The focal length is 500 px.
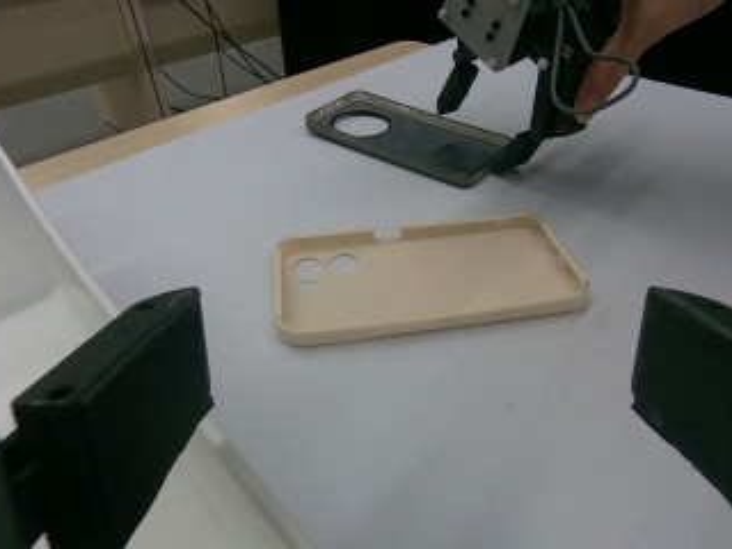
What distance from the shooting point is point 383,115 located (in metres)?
0.454

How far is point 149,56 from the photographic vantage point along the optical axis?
1.560 metres

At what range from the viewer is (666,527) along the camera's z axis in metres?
0.178

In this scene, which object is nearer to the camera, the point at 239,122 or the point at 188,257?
the point at 188,257

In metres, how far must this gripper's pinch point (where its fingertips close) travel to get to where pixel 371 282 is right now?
0.172

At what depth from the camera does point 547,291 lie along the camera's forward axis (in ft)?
0.908

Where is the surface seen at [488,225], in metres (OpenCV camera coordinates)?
(0.079, -0.032, 0.318)

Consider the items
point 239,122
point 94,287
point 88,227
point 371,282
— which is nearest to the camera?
point 94,287

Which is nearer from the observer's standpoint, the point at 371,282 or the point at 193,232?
the point at 371,282

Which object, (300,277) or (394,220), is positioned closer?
(300,277)

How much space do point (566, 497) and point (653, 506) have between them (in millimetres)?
32

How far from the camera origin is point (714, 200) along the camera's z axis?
13.65 inches

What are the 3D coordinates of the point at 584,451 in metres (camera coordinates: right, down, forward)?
(0.091, 0.074, 0.202)

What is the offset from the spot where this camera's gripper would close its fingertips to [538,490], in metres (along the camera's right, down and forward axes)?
(0.054, 0.076, 0.076)

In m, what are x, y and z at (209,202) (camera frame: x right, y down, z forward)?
(-0.111, -0.051, 0.356)

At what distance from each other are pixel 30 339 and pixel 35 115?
7.842 ft

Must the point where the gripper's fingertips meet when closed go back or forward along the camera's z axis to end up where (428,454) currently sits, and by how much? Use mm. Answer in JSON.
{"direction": "forward", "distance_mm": 90}

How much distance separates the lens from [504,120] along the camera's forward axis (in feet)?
1.474

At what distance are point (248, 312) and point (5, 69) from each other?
153.8cm

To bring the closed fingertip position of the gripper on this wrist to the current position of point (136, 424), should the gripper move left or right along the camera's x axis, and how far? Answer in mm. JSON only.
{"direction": "left", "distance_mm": 46}

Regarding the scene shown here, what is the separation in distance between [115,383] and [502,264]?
0.258m

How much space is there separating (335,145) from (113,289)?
216 mm

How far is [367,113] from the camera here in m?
0.464

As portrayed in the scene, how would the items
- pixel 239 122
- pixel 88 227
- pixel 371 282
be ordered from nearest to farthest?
pixel 371 282
pixel 88 227
pixel 239 122

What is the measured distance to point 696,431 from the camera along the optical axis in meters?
0.079

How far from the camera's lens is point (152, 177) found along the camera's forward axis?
1.265ft

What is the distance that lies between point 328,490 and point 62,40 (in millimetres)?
1653
